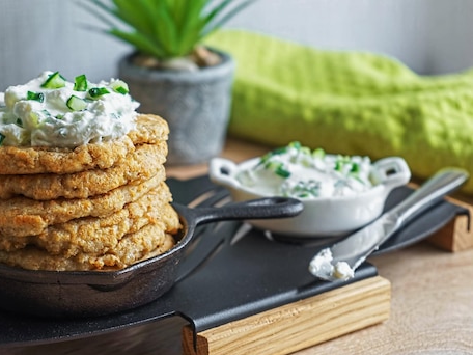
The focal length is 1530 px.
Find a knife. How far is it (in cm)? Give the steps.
Location: (381, 228)
Edges: (316, 276), (464, 170)
Apparent size = √((464 − 316)² + (276 − 170)²) = 182 px
Physical size ≈ 11.8 cm
Distance = focal length × physical size ÷ apparent size = 1530 × 11.8 ÷ 182 = 99.2 cm
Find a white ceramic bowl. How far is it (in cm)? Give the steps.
Location: (320, 207)
Edges: (212, 180), (405, 184)
Apparent size = √((405 − 212)² + (184 − 180)²) = 193 px
Physical size ≈ 12.7 cm
Distance = focal length × physical size ÷ apparent size = 1530 × 12.7 ÷ 193 = 100.7 cm
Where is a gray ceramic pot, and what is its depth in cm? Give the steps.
Location: (186, 106)
Edges: (129, 55), (224, 140)
Apparent size = √((224 − 129)² + (140 − 55)²) = 127 px
Physical size ≈ 10.3 cm
Distance = focal length × physical size ÷ apparent size = 1530 × 10.3 ÷ 127 = 124.1 cm
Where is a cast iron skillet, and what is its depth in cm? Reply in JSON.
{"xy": [100, 284], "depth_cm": 87.6}
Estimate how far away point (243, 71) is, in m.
1.336
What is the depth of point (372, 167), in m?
1.052
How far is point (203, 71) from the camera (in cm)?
123.0
